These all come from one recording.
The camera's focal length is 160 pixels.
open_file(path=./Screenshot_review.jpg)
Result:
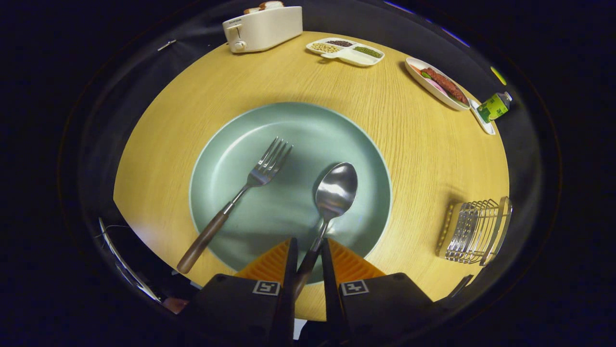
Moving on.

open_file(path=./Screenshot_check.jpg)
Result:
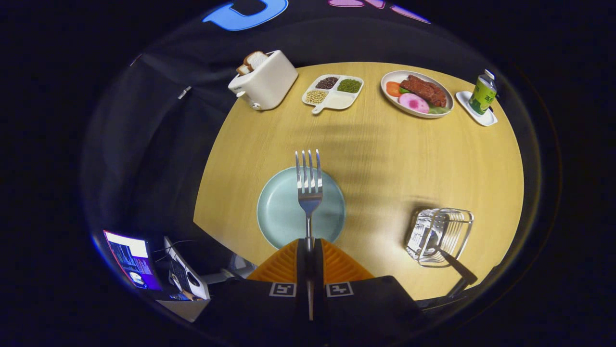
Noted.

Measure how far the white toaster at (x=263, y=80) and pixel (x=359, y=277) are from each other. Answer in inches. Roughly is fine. about 20 inches
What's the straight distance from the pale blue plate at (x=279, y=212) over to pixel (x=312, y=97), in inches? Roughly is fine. about 14 inches
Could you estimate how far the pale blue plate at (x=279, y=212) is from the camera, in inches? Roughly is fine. about 14 inches
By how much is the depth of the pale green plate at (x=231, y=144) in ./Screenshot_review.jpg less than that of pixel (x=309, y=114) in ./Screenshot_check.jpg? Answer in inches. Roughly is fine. 9 inches
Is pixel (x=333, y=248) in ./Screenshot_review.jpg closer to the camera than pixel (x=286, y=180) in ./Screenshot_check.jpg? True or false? true
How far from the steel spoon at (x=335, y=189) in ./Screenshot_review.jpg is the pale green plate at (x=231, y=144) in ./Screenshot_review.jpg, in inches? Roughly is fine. about 5 inches
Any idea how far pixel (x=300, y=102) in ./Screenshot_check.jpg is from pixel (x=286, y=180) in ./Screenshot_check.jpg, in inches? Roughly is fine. about 11 inches
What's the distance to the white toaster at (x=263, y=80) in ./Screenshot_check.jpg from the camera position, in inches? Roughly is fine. about 14 inches
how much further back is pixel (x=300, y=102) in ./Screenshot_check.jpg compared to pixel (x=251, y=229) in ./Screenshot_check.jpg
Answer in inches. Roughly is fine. about 2 inches
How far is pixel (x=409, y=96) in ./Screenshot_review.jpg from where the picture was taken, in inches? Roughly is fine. about 8 inches
